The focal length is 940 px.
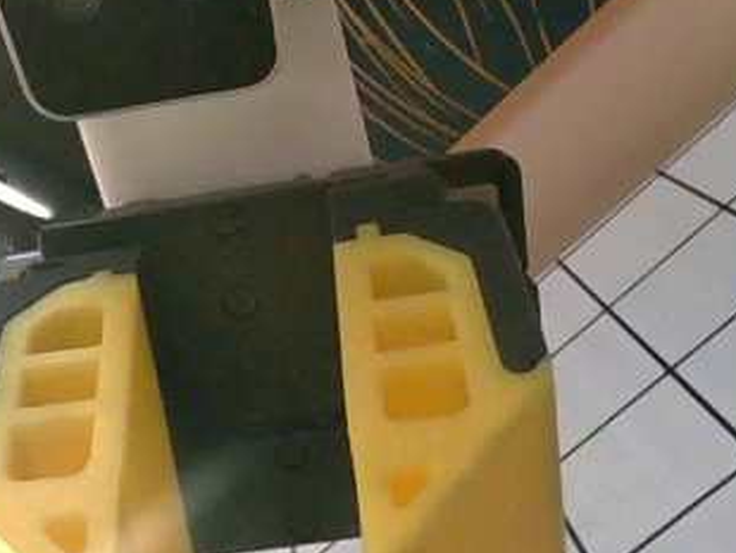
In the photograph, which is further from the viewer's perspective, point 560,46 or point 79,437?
point 560,46

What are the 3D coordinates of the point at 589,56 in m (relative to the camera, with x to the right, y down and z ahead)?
(0.175, -0.175, 0.779)

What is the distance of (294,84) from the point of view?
164 mm

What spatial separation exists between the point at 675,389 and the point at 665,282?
103mm

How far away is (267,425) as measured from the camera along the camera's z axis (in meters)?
0.173

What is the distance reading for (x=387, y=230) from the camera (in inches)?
5.83

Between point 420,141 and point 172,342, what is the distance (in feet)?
2.080

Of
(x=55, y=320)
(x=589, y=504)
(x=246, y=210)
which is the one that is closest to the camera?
(x=55, y=320)

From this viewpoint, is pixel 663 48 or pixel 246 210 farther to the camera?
pixel 663 48

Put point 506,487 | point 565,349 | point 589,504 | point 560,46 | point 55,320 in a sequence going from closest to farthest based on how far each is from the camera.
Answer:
point 506,487, point 55,320, point 589,504, point 565,349, point 560,46

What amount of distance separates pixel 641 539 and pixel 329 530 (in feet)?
1.183

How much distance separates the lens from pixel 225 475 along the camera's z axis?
17.3 centimetres

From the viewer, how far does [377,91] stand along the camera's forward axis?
766 mm

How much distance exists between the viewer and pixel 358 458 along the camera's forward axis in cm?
10.8

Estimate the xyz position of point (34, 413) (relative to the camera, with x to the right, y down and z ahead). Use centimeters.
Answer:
(-4.4, 1.8, 12.0)

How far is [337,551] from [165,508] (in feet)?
1.902

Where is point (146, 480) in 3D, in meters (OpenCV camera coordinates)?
(-0.030, 0.028, 0.124)

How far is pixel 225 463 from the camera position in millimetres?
172

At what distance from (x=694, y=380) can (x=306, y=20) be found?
0.454 m

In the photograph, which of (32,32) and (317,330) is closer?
(32,32)

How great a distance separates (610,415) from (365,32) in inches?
13.98

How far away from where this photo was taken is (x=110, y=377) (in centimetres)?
12.5

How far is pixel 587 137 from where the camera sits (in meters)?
0.801
